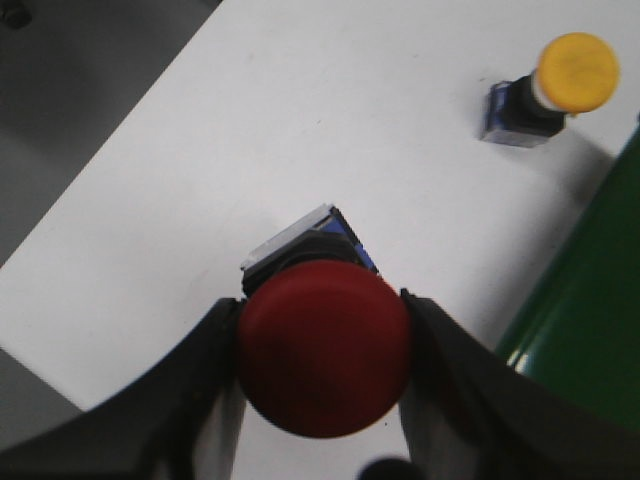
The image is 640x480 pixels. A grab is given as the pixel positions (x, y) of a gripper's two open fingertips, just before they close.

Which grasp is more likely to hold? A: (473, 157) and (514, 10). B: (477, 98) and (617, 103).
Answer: B

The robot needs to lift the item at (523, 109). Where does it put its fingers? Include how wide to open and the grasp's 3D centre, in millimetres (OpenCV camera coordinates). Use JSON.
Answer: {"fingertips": [[510, 50], [585, 140]], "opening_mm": 60, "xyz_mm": [117, -64, 258]}

